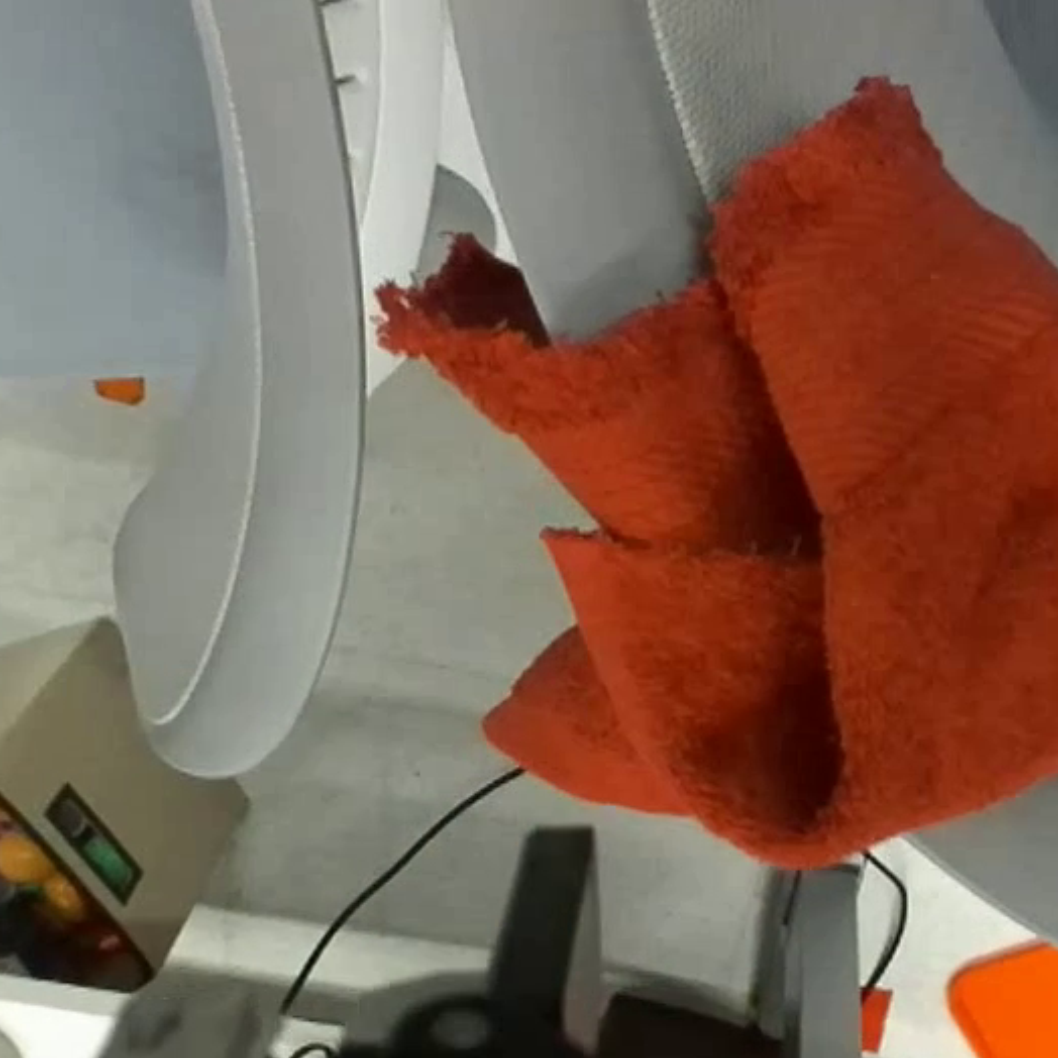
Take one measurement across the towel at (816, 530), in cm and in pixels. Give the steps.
Actual size ~ 13.7 cm
Endpoints: (707, 252), (932, 823)
Size in the image = sqrt((932 - 707)**2 + (823 - 252)**2) = 614 px
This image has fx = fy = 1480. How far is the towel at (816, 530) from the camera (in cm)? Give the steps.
Depth = focal length * actual size / size in the image = 1480 * 13.7 / 614 = 33.0 cm
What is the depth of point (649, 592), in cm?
34.6
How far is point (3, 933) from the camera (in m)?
1.507
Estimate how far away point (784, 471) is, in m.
0.351
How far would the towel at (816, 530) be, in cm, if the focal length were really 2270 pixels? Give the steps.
Depth = focal length * actual size / size in the image = 2270 * 13.7 / 614 = 50.6 cm
